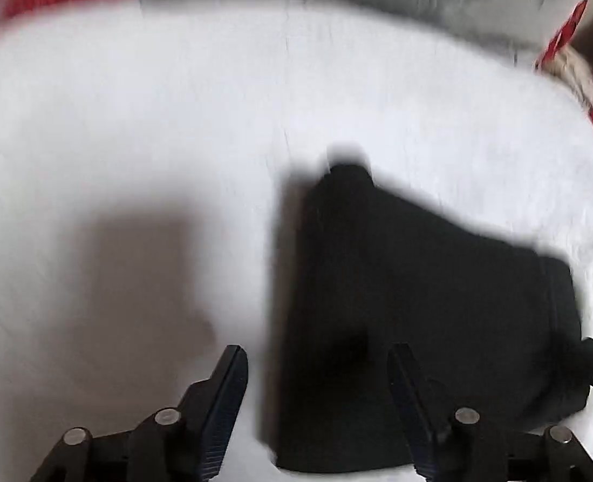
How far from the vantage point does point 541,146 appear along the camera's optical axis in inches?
11.91

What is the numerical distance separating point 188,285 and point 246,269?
0.110 ft

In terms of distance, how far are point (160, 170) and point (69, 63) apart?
0.21 meters

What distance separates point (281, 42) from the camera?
0.956ft

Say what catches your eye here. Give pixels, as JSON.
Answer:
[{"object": "folded black fabric pants", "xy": [418, 310]}]

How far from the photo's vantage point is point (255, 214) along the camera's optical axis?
199 mm

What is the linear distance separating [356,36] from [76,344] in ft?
1.26

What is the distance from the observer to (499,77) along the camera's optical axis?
0.36m

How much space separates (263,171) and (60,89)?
0.23 m

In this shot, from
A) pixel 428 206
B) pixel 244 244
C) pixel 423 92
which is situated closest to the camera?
pixel 244 244

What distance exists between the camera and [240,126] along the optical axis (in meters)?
0.23

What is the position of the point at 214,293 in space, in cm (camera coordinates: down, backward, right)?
(2.8, -17.4, -4.4)

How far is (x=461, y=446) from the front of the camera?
0.193ft

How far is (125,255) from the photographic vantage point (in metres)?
0.17

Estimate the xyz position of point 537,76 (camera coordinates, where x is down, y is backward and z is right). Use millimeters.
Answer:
(-301, -414, 411)

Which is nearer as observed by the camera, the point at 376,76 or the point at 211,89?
the point at 211,89

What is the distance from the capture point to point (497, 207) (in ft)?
0.79

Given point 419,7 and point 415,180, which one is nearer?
point 415,180
